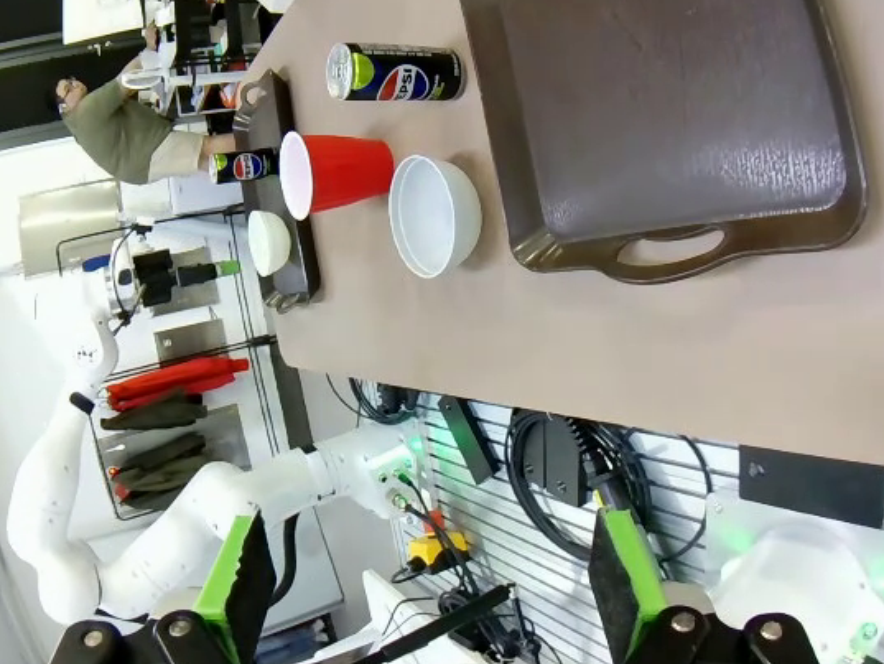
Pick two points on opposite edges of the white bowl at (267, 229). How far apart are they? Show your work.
True size ≈ 10.1 cm
Edges: (269, 213), (269, 274)
Apparent size = 274 - 213 = 61 px
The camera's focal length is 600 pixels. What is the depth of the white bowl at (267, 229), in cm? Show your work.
Depth = focal length × true size / apparent size = 600 × 10.1 / 61 = 99.3 cm
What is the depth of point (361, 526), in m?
3.81
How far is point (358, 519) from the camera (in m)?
3.87
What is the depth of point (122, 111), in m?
2.67
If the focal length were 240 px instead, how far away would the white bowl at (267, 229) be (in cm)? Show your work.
Depth = focal length × true size / apparent size = 240 × 10.1 / 61 = 39.7 cm
